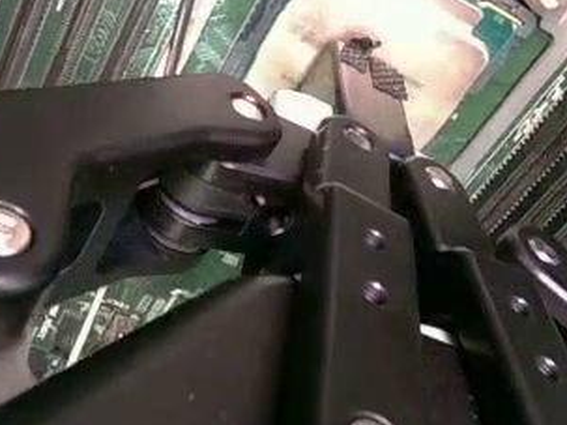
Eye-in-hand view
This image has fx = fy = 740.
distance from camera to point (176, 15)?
Depth: 6.0 in.
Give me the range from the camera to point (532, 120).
Around 6.5 in.
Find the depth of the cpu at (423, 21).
Close to 5.7 in.
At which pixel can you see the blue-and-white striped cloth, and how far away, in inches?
I can't answer that: there isn't a blue-and-white striped cloth in the photo.
